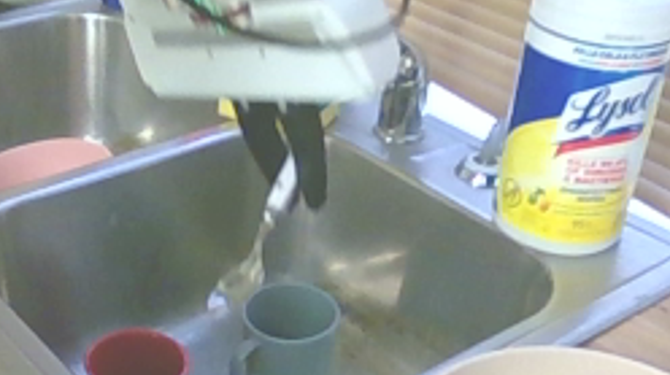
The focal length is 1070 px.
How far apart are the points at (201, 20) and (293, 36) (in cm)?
6.1
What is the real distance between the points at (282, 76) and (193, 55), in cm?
7.3
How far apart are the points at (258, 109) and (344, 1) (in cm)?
12.7
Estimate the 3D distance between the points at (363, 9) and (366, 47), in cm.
2.2
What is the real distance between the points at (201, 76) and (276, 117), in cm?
5.9
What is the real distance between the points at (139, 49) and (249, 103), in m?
0.091
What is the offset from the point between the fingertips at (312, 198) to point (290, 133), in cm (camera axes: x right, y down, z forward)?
-2.0, -3.9, -4.9
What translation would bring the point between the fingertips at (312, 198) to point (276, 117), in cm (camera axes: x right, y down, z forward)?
-3.0, -4.9, -5.2
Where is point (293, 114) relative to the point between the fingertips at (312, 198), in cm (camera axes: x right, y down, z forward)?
-2.0, -4.9, -6.4
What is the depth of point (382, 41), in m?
0.636
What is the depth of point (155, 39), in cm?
73.6
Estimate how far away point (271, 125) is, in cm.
73.4
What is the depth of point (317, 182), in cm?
75.2
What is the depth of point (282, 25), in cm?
65.4
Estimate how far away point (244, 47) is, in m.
0.684
